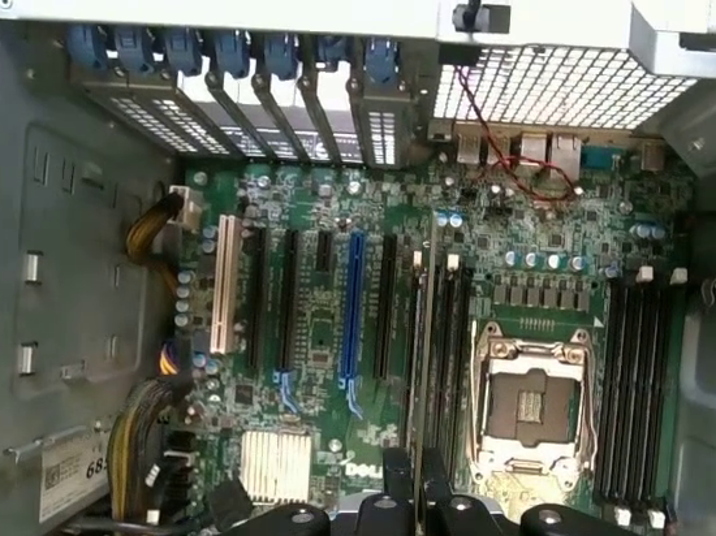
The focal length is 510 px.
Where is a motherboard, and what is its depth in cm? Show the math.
Pixel: (365, 312)
Endpoints: (174, 324), (679, 335)
Size in the image = √((679 - 174)² + (335 - 324)²) = 505 px
Actual size ≈ 31.7 cm
Depth = focal length · actual size / size in the image = 510 · 31.7 / 505 = 32.0 cm
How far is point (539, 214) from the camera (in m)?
0.320
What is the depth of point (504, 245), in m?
0.323
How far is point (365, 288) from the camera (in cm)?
32.7
